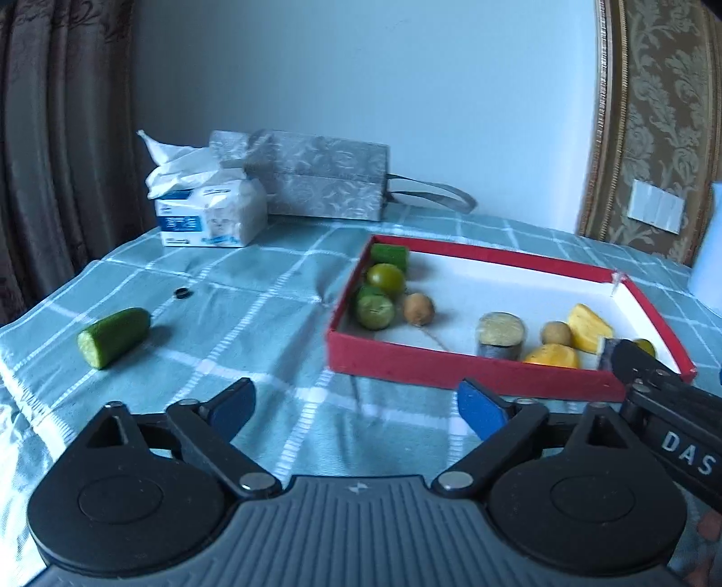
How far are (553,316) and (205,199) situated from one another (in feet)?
1.366

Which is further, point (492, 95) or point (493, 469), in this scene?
point (492, 95)

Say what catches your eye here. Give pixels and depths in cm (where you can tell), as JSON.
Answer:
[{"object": "red tray", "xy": [451, 368], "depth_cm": 20.0}, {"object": "small dark ring", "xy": [183, 294]}]

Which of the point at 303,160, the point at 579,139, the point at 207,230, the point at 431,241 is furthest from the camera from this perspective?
the point at 579,139

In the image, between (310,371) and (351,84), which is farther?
(351,84)

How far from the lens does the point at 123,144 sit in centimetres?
78.3

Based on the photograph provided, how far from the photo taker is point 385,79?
0.640 metres

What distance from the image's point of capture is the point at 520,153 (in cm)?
64.8

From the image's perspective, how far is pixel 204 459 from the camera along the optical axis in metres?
0.065

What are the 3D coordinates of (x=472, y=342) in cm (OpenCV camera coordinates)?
(9.2, 3.3, 25.9)

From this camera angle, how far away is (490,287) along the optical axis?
0.338 m

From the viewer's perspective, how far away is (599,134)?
494 millimetres

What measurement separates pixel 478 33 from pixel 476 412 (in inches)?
30.93

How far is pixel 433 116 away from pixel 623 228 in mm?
506

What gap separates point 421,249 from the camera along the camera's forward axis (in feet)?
1.203

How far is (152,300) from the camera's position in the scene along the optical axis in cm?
29.5

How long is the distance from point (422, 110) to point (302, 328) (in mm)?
621

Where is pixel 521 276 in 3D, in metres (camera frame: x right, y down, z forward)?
(0.186, -0.028, 0.350)
